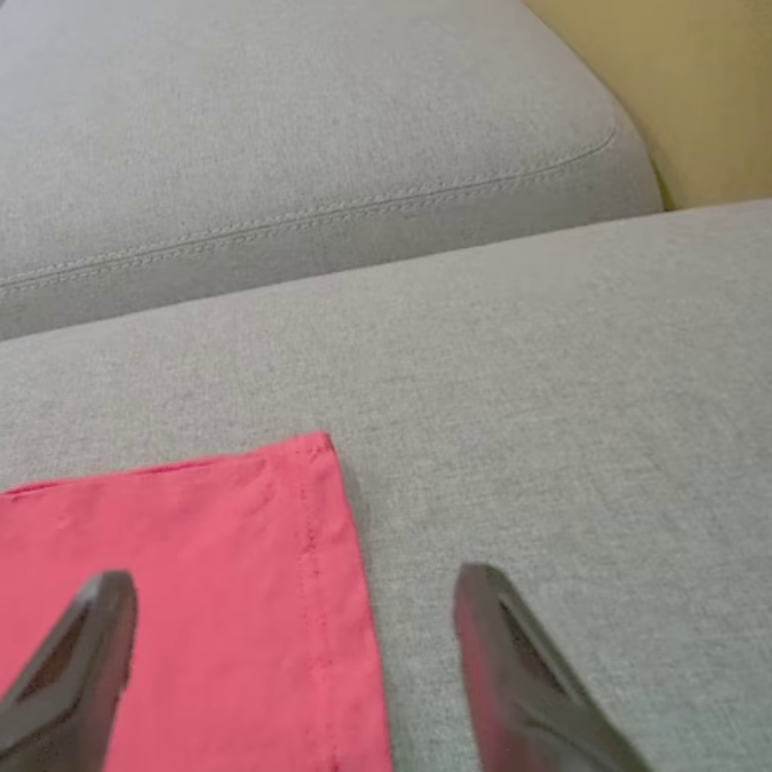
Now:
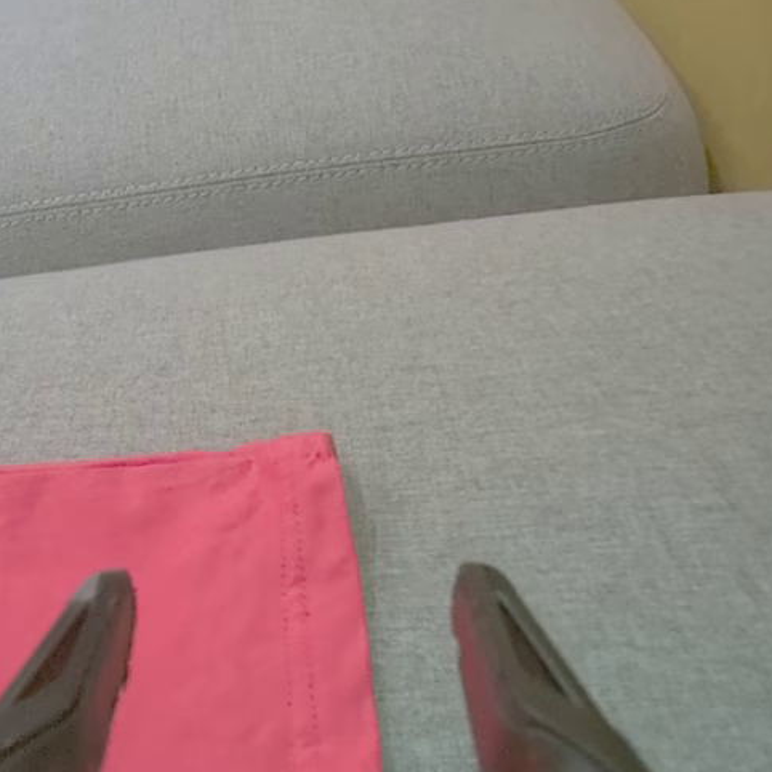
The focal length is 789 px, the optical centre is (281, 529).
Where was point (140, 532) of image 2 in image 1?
[179, 521]
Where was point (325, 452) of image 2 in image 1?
[325, 447]
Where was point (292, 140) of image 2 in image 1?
[283, 194]
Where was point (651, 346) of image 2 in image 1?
[592, 346]
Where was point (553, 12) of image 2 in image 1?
[509, 62]
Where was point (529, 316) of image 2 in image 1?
[490, 329]
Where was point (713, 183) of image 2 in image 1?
[665, 203]
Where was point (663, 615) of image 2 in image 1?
[602, 554]
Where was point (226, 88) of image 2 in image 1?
[222, 153]
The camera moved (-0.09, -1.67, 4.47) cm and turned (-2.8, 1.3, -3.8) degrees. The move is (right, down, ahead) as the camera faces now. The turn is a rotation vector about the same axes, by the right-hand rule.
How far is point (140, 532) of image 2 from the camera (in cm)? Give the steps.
In image 1: (179, 521)
Lens distortion: small
Without the rotation = (179, 521) rotated by (2.8, -1.3, 3.8) degrees = (163, 475)
Shift in y = 475 - 532 = -57 px
Pixels from centre = 475 - 529 = -54 px
Depth = (focal length · move down - pixels from centre · move ahead) / shift = (789 · (-1.67) - (-54) · 4.47) / (-57) = (-1317.63 - (-241.38)) / (-57) = -1076.25 / (-57) = 18.9 cm
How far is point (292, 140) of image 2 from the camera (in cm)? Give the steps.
In image 1: (283, 194)
Lens distortion: small
Without the rotation = (283, 194) rotated by (2.8, -1.3, 3.8) degrees = (289, 148)
Shift in y = 148 - 140 = 8 px, too small to triangulate
Depth ≈ 41.6 cm
